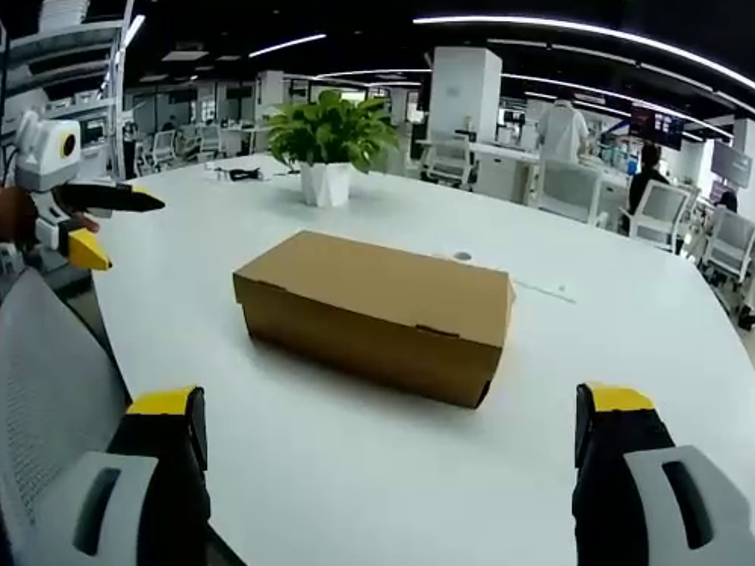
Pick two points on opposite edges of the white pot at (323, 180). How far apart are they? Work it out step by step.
Actual span ≈ 13.5 cm
Edge pixels: (301, 184), (348, 185)
Span in pixels = √((348 - 301)² + (185 - 184)²) = 47 px
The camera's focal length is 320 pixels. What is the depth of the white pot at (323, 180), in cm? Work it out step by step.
Depth = focal length · actual span / span in pixels = 320 · 13.5 / 47 = 91.9 cm
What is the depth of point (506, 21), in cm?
333.2
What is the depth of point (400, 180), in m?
1.273
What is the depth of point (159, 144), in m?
4.243
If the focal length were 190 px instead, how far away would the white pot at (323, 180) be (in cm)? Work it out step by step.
Depth = focal length · actual span / span in pixels = 190 · 13.5 / 47 = 54.6 cm
